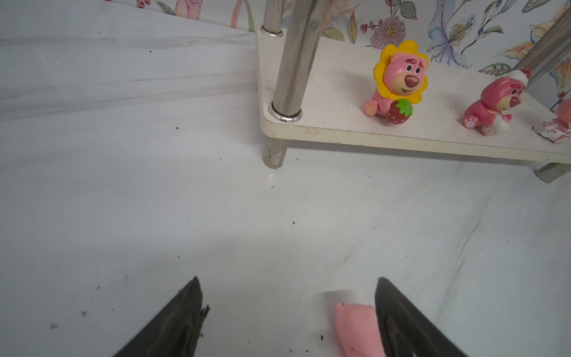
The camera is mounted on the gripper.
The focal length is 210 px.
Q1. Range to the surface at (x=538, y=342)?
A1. 19.2 centimeters

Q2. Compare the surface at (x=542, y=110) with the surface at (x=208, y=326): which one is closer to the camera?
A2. the surface at (x=208, y=326)

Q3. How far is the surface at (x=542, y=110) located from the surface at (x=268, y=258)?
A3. 50.2 centimeters

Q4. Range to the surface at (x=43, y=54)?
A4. 25.7 centimeters

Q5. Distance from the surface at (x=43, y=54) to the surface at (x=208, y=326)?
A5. 34.9 centimeters

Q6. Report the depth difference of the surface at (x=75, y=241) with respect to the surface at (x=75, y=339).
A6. 2.7 centimeters

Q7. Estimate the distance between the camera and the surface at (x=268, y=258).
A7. 18.1 centimeters

